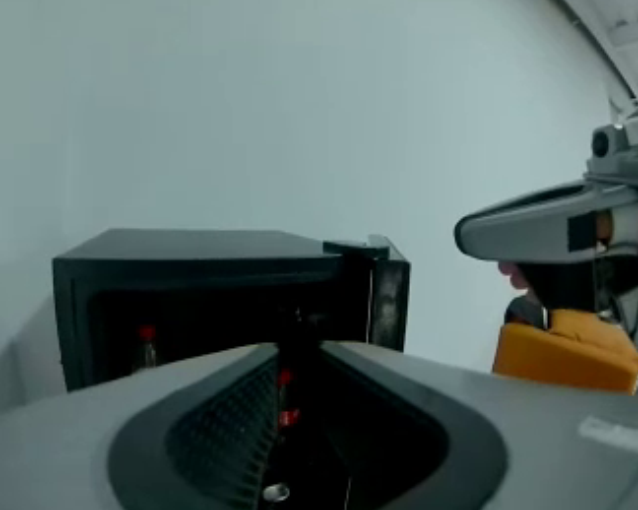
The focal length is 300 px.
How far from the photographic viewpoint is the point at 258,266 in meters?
0.33

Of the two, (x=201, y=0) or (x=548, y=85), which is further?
(x=548, y=85)

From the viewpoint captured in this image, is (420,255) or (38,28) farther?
(420,255)

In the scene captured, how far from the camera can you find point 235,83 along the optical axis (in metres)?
0.64

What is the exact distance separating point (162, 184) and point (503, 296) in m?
1.50

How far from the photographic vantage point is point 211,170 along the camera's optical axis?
2.131ft

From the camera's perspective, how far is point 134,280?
269mm

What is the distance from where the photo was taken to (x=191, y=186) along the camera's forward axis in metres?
0.64

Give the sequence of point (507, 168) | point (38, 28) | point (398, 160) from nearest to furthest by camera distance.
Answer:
point (38, 28) < point (398, 160) < point (507, 168)

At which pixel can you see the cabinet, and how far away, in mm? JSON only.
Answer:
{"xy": [172, 276], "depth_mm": 288}

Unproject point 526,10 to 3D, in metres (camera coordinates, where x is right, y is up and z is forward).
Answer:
(1.318, 1.400, 1.247)

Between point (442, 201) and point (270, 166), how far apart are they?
647mm

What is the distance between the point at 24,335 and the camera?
0.49 meters

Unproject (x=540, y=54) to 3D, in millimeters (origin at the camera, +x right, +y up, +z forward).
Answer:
(1383, 1138, 1334)

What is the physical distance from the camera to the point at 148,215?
60.1 cm

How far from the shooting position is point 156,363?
46.3 cm

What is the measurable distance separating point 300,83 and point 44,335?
2.942 feet

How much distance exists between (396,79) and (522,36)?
114.9cm
